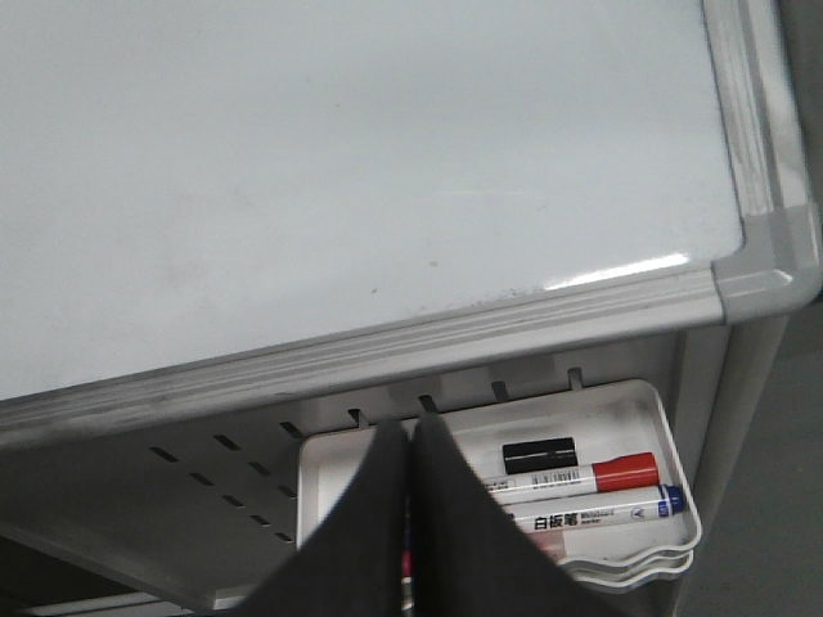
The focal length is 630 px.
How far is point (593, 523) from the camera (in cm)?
31.1
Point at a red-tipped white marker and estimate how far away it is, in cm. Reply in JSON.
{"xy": [635, 469], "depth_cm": 31.9}
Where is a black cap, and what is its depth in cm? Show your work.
Pixel: (524, 456)
Endpoints: (504, 459), (575, 451)
Size in pixels = sqrt((575 - 504)^2 + (459 - 451)^2) = 71 px
Real size: about 3.7 cm
Depth = focal length * real size / size in pixels = 630 * 3.7 / 71 = 32.8 cm
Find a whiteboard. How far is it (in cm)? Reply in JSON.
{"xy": [235, 176], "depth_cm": 21.6}
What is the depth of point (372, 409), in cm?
34.8
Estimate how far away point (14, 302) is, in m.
0.229
